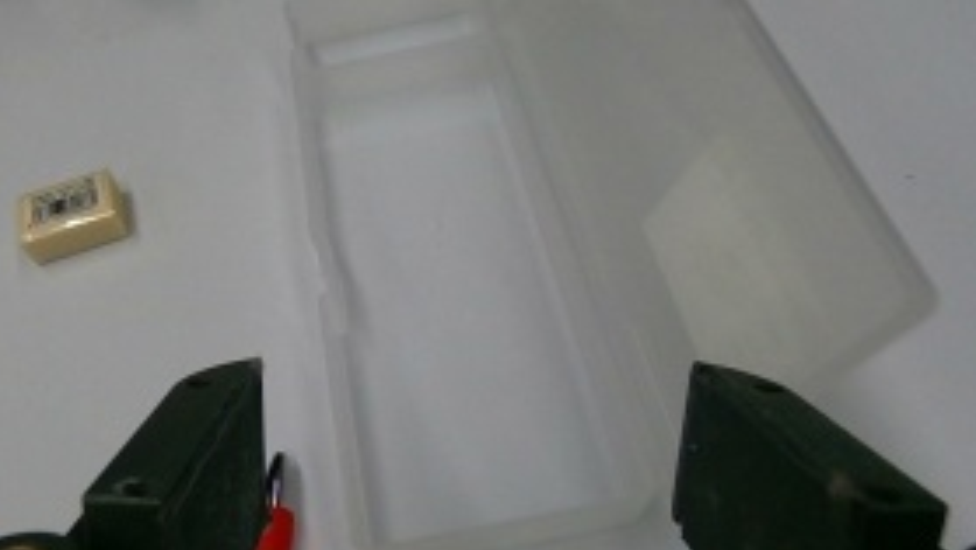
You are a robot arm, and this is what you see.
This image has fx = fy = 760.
<question>Estimate the physical length of the small cream eraser at (71, 211) from the picture.
1: 1.8 cm
2: 3.5 cm</question>
<answer>2</answer>
<question>Ignore everything else; how wide is the small cream eraser at (71, 211)?</question>
<answer>2.3 cm.</answer>
<question>From the camera, how far is the small cream eraser at (71, 211)?
1: 4.7 cm
2: 14.2 cm
3: 24.9 cm
4: 8.2 cm</question>
<answer>3</answer>
